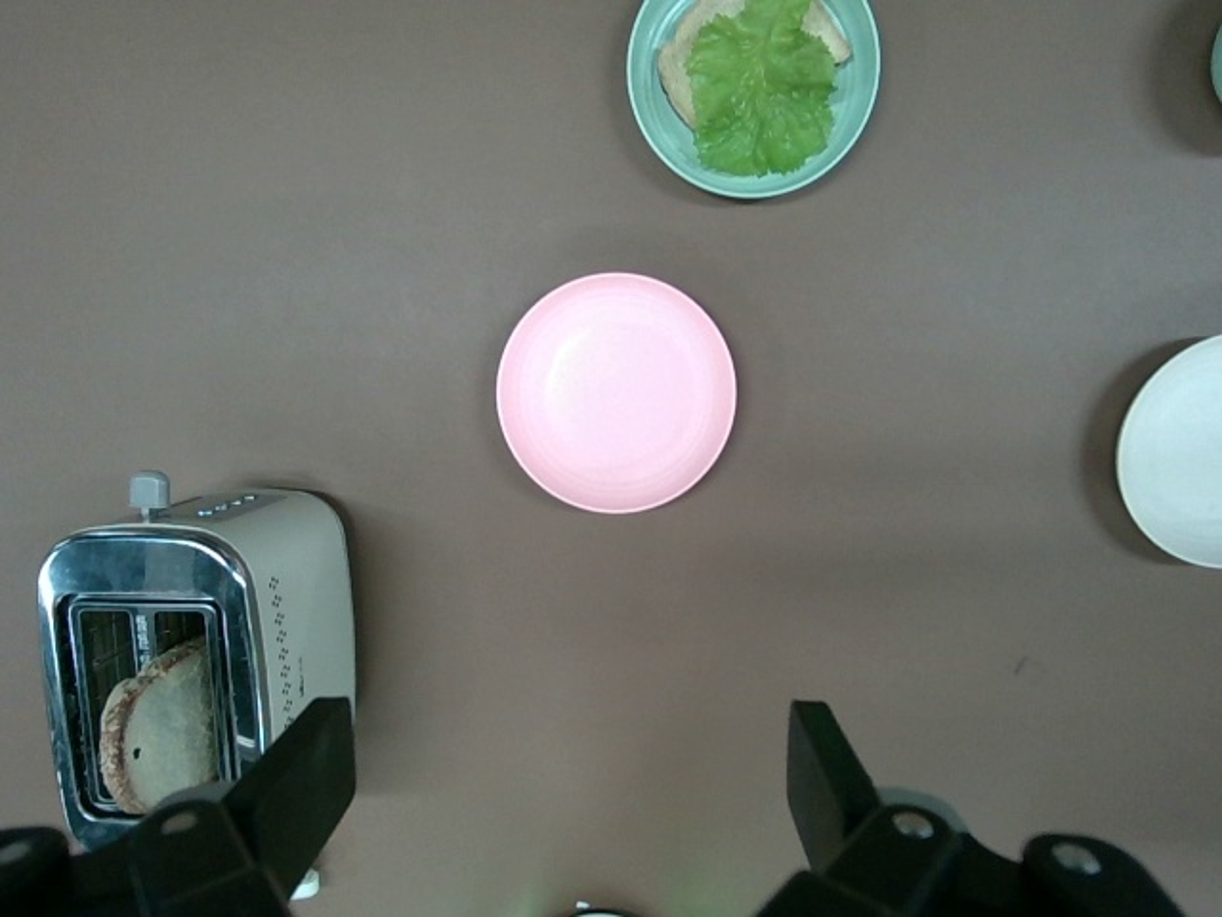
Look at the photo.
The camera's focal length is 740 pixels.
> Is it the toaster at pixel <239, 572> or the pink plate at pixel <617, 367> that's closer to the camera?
toaster
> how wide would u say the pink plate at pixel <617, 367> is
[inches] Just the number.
7.8
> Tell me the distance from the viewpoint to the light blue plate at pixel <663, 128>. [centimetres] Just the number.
59.4
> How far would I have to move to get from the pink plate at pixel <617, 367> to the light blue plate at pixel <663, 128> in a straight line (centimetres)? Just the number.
19.5
